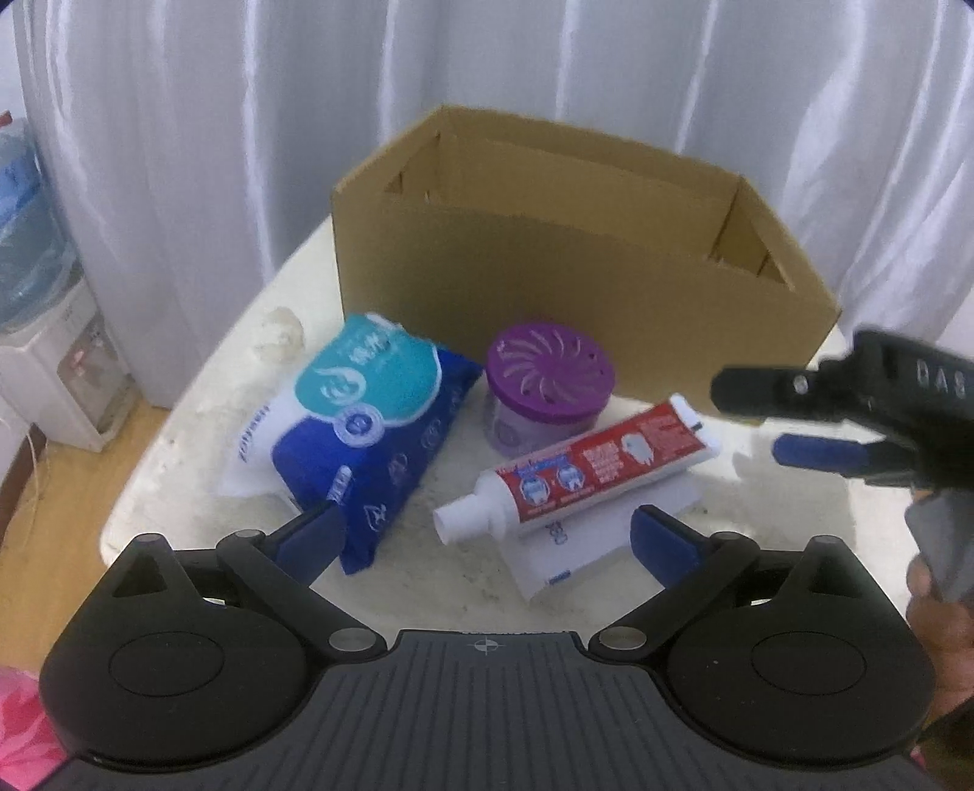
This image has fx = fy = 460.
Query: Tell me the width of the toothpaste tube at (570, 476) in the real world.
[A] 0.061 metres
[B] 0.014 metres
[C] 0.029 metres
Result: C
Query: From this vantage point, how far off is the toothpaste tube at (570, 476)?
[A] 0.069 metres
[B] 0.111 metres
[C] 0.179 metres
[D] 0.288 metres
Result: C
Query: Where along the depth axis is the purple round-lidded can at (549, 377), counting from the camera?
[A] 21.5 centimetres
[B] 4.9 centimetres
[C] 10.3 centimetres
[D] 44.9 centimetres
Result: A
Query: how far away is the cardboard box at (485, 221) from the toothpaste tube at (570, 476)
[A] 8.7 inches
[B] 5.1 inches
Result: B
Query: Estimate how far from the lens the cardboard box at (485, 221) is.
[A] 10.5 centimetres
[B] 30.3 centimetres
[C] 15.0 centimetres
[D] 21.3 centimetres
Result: D
